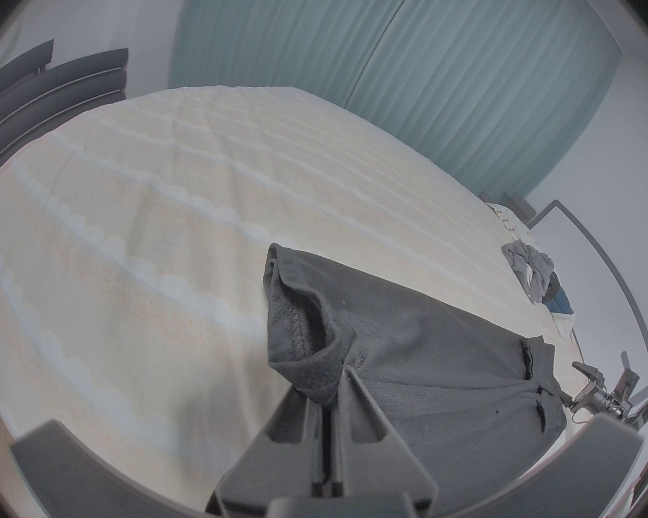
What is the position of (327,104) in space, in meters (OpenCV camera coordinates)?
(0.015, -0.801, 0.868)

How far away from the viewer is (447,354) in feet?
0.505

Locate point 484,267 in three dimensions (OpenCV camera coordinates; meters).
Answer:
(0.337, 0.015, 0.344)

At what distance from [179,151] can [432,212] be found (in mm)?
448

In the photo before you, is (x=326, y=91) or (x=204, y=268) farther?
(x=326, y=91)

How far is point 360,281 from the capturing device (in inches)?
6.46

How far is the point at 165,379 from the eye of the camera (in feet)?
0.242

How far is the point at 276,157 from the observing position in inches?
9.99

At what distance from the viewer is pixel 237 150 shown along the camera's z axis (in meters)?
0.227

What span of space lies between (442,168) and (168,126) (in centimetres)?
169.9

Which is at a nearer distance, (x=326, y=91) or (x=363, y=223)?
(x=363, y=223)

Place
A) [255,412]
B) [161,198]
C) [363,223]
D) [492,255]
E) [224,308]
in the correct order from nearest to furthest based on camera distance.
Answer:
[255,412] → [224,308] → [161,198] → [363,223] → [492,255]

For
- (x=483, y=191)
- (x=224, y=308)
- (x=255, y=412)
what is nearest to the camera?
(x=255, y=412)

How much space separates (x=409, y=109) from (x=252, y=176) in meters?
1.477

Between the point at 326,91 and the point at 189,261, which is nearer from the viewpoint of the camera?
the point at 189,261

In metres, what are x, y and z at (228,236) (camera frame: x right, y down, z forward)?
(-0.076, -0.018, 0.148)

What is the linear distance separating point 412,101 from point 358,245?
149.0 centimetres

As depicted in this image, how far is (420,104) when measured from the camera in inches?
42.09

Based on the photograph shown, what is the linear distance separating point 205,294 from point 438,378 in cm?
19.2

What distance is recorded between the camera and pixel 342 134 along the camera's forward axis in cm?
48.9

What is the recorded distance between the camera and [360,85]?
1.069 m

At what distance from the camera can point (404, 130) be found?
122.1 centimetres

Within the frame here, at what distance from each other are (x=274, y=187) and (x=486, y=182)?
1.897 metres
